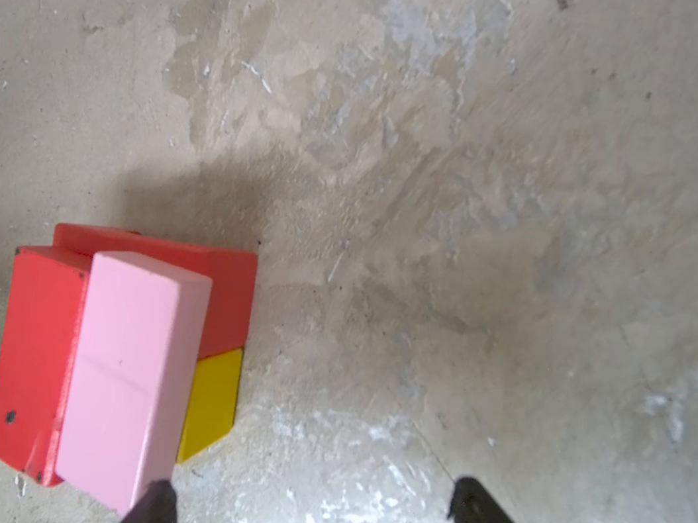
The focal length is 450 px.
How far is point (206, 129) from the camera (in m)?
0.162
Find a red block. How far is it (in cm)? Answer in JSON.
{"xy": [226, 266], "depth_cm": 13.7}
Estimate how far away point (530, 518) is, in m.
0.121
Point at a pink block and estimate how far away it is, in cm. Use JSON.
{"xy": [147, 299], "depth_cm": 11.4}
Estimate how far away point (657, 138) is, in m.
0.113
